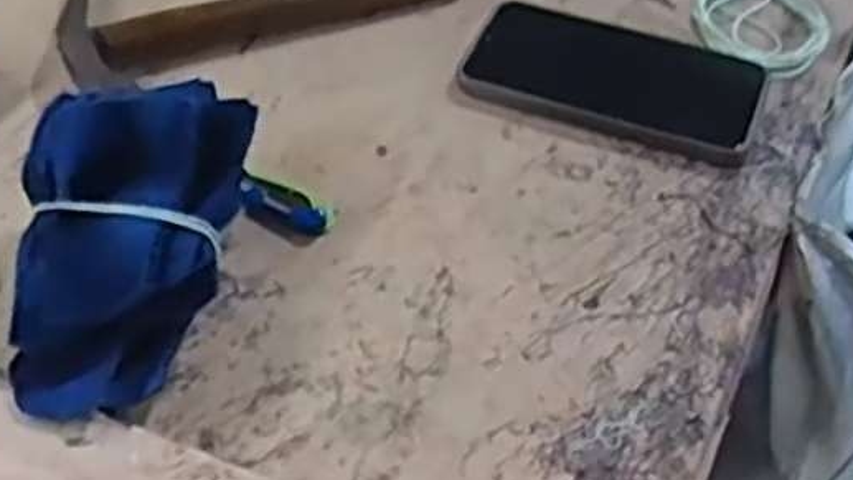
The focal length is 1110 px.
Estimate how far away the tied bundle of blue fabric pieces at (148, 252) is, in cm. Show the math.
Edges: (142, 89), (85, 419)
Physical size ≈ 14.1 cm
Size in pixels = √((142 − 85)² + (419 − 89)²) = 335 px
Distance from the camera = focal length × physical size / size in pixels = 1110 × 14.1 / 335 = 46.7 cm
